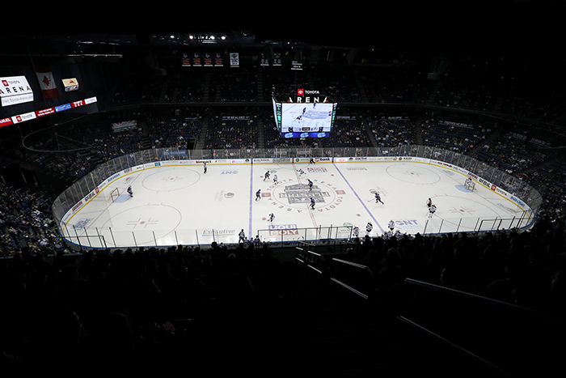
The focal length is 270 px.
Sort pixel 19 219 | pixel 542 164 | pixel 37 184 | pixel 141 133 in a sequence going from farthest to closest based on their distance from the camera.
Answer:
pixel 141 133 > pixel 542 164 > pixel 37 184 > pixel 19 219

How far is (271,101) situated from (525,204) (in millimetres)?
29280

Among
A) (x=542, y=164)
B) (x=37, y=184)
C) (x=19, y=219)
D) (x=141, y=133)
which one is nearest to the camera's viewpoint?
(x=19, y=219)

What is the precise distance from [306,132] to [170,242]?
1660 centimetres

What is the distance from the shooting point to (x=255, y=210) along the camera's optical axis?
20.3 m

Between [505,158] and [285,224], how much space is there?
25295mm

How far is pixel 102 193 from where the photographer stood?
885 inches

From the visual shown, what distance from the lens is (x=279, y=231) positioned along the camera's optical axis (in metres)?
16.8

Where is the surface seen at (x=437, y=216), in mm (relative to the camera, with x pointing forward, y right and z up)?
(19797, 11212, -1991)

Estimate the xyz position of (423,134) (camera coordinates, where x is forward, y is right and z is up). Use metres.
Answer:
(36.38, 18.66, 7.21)

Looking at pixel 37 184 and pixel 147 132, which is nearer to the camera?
pixel 37 184

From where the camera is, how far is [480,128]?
3384 centimetres

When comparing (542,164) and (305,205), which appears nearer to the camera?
(305,205)

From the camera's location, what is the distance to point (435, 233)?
16.9m

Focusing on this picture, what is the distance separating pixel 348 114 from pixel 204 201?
2651 centimetres

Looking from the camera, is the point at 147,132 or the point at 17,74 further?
the point at 147,132

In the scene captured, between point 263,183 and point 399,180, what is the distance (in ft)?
43.4

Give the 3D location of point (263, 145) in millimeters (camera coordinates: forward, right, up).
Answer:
(33906, -2356, 5415)

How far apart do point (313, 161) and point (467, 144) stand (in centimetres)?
1843

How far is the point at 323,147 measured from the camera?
109ft

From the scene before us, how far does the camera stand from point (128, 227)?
17.8m

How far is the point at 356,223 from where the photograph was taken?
18.7m

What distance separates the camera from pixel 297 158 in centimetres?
3108
